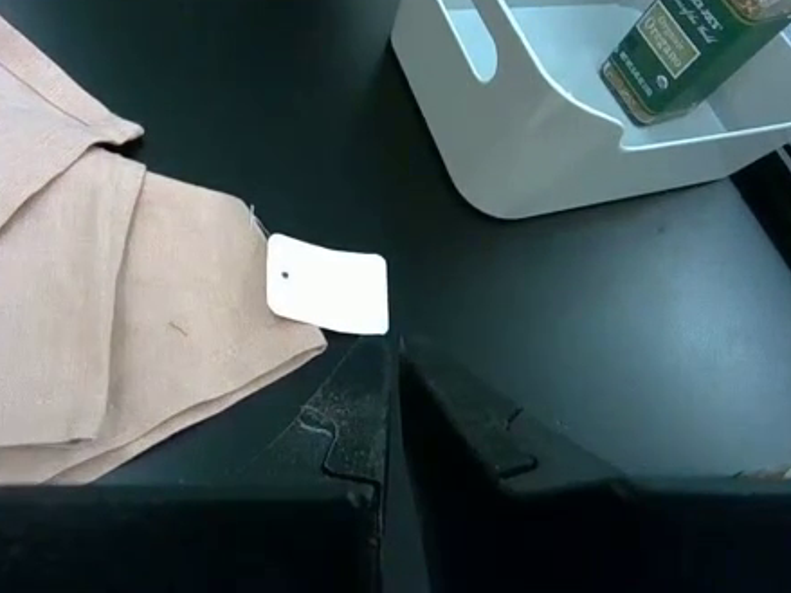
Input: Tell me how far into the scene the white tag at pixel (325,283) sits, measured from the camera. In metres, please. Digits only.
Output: 0.223
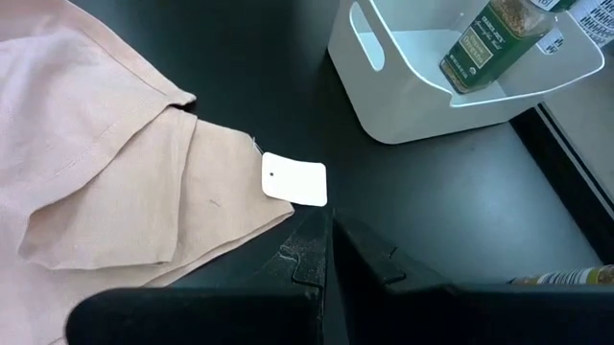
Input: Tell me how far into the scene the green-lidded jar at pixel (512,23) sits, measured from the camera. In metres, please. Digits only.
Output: 0.240
